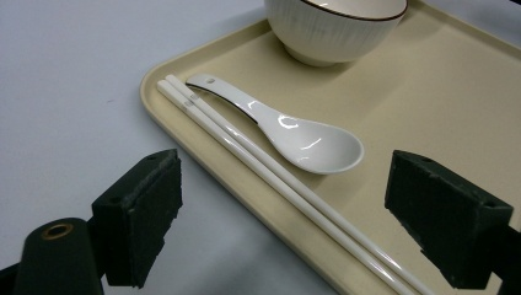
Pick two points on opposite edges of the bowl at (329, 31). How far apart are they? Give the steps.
Physical size ≈ 9.0 cm
Edge pixels: (274, 33), (388, 33)
Size in the image = 388 - 274 = 114 px
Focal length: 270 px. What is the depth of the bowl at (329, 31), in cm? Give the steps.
Depth = focal length * physical size / size in the image = 270 * 9.0 / 114 = 21.3 cm
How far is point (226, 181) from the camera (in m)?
0.155
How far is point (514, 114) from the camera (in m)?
0.253
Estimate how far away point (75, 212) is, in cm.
14.1
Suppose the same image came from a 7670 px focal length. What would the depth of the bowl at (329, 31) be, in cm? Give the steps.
Depth = focal length * physical size / size in the image = 7670 * 9.0 / 114 = 605.5 cm
